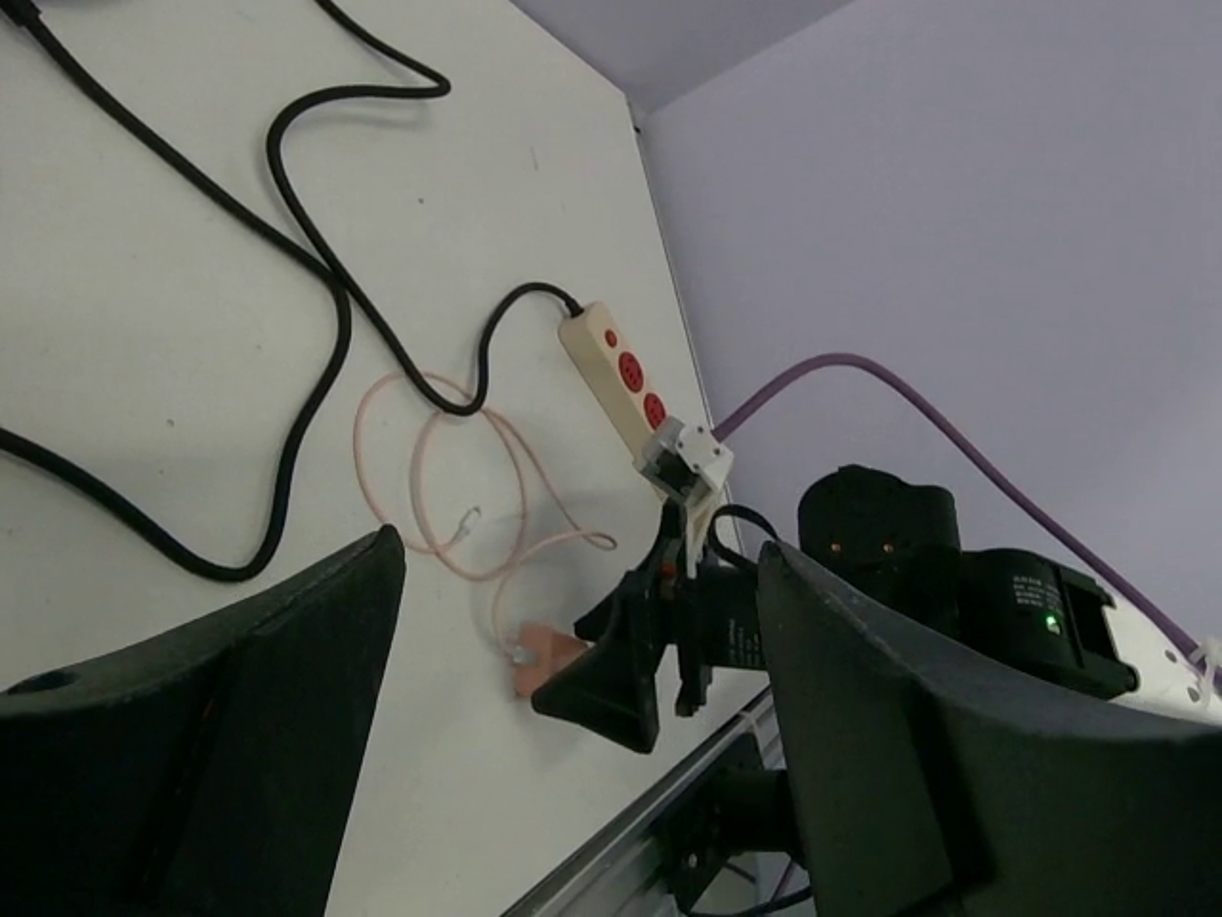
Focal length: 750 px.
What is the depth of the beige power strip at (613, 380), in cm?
66.7
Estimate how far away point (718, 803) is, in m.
0.600
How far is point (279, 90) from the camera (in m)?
0.423
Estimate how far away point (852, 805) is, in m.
0.092
